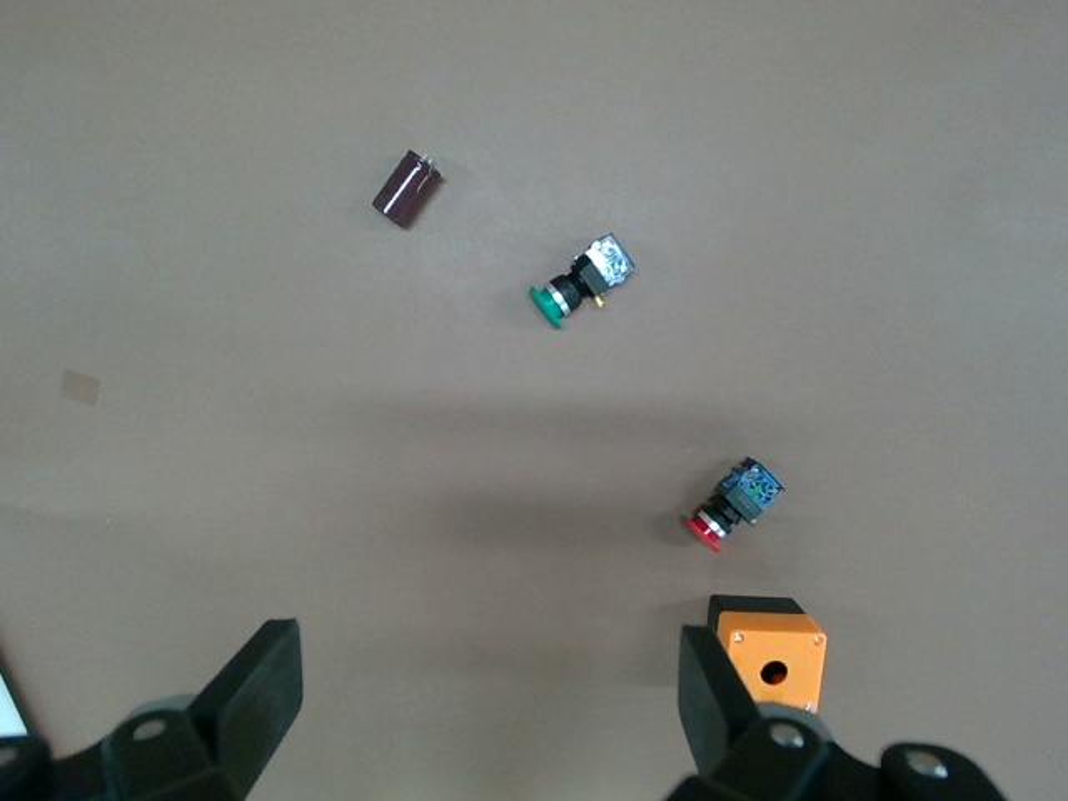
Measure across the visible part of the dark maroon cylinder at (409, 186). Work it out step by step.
Real size ~ 5.4 cm
Endpoints: (387, 217), (429, 159)
Apparent size = sqrt((429 - 387)**2 + (217 - 159)**2) = 72 px
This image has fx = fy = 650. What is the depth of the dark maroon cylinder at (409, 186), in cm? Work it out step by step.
Depth = focal length * real size / apparent size = 650 * 5.4 / 72 = 48.8 cm
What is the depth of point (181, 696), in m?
0.58
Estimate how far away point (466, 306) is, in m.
0.53
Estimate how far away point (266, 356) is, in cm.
53.1
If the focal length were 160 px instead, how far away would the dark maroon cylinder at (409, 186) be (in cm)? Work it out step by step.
Depth = focal length * real size / apparent size = 160 * 5.4 / 72 = 12.0 cm
